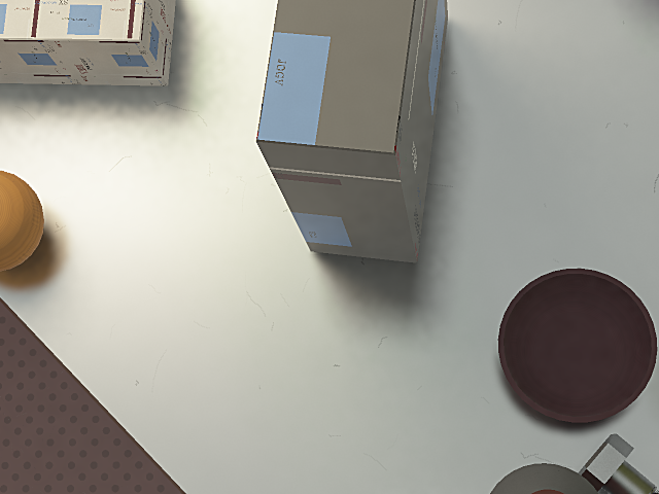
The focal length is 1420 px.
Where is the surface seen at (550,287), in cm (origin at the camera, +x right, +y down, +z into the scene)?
(12.3, 2.3, 79.7)

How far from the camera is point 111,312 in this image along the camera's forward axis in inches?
32.99

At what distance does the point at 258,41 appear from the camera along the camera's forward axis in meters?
0.869

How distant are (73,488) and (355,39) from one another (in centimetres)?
105.4

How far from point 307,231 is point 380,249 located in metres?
0.046

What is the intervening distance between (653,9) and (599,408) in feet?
0.793

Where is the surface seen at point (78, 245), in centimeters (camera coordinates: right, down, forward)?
(-15.0, -0.1, 85.0)

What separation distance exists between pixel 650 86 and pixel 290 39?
282 mm

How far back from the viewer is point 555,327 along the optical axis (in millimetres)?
804

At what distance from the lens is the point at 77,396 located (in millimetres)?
1607

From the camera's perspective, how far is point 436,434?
0.801 m

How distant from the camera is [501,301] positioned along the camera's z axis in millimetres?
815

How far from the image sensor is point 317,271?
831mm

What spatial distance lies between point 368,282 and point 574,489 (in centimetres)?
19.4

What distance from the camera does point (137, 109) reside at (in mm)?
867

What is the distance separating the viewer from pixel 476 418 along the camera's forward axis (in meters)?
0.801

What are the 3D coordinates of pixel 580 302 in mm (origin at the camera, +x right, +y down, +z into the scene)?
(141, 31, 803)
